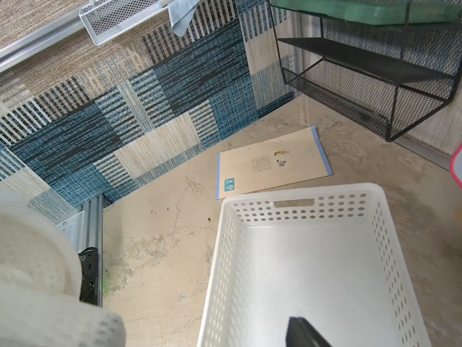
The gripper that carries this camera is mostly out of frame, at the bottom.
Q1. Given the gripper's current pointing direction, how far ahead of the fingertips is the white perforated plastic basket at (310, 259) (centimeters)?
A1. about 26.0 cm

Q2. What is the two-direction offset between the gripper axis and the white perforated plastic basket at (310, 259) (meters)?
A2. right 0.179 m; down 0.182 m

